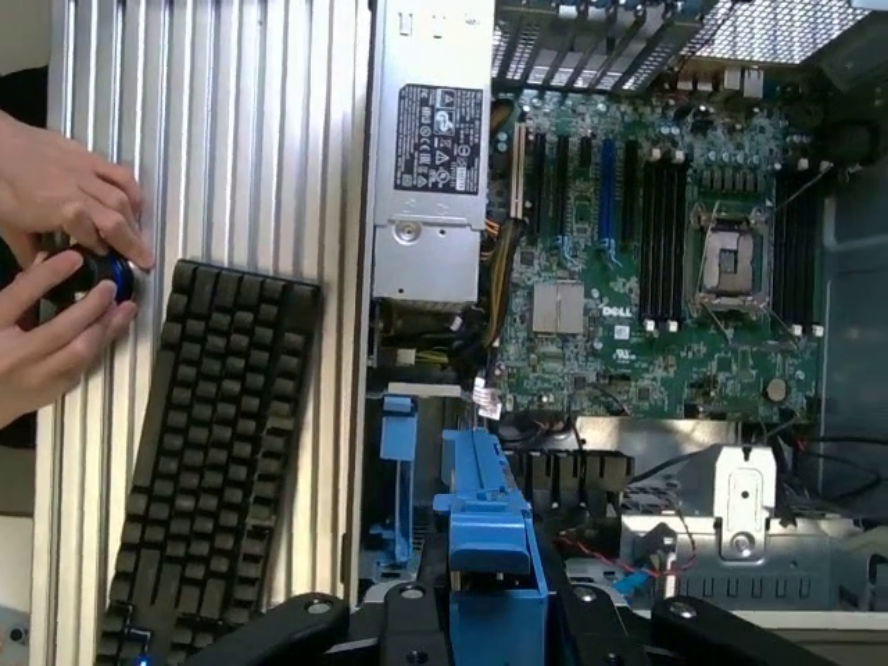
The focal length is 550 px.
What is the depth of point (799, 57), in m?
0.445
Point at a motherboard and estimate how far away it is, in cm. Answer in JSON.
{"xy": [663, 299], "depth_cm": 48.5}
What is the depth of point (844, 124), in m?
0.470
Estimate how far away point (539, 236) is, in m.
0.479
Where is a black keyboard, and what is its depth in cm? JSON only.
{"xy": [224, 415], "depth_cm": 44.8}
